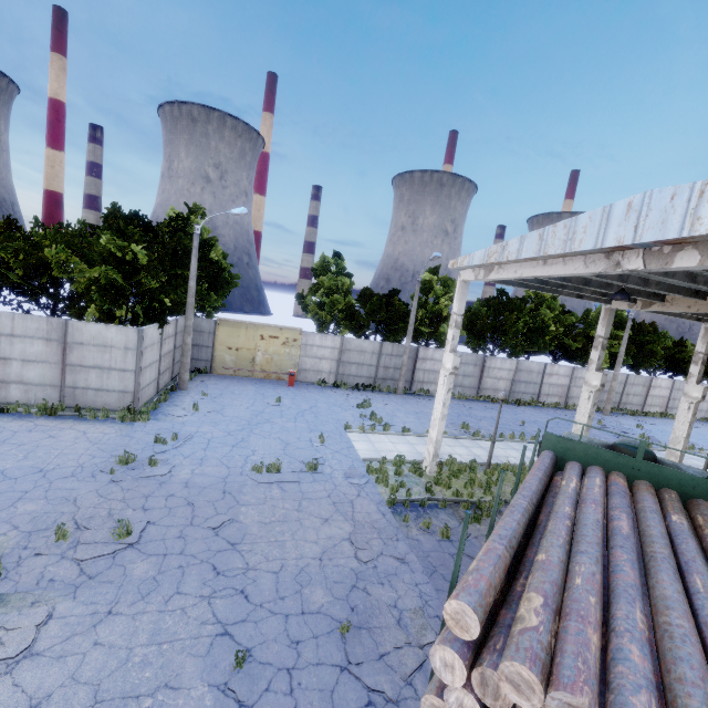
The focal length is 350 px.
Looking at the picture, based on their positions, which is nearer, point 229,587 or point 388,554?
point 229,587

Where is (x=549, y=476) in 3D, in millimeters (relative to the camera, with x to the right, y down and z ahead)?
(3568, 2234, 6469)

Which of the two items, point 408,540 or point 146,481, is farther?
point 146,481

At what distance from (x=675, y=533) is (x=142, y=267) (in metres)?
20.7

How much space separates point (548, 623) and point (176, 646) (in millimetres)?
6051

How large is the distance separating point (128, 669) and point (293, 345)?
20584 millimetres

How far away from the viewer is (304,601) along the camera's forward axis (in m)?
7.25

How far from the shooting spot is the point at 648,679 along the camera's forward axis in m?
2.78

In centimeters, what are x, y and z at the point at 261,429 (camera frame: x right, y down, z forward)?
(-414, 340, 1588)

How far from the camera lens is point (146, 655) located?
227 inches

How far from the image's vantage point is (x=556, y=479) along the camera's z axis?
22.9 ft

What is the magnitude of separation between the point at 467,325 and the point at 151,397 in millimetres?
24219

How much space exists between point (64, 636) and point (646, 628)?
822cm

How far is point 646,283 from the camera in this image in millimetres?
10953

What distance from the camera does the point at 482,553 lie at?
12.8ft

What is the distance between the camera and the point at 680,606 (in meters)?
3.58

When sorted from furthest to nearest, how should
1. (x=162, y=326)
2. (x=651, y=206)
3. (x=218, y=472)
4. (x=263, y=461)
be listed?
(x=162, y=326)
(x=263, y=461)
(x=218, y=472)
(x=651, y=206)

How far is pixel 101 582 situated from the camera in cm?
696

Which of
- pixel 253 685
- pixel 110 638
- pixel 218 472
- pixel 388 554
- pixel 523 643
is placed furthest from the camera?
pixel 218 472

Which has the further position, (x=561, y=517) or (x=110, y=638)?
(x=110, y=638)

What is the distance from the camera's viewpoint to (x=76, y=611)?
249 inches

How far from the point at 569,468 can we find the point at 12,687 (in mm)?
9553

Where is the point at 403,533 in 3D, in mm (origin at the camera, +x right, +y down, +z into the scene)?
(1386, 5062, 9969)
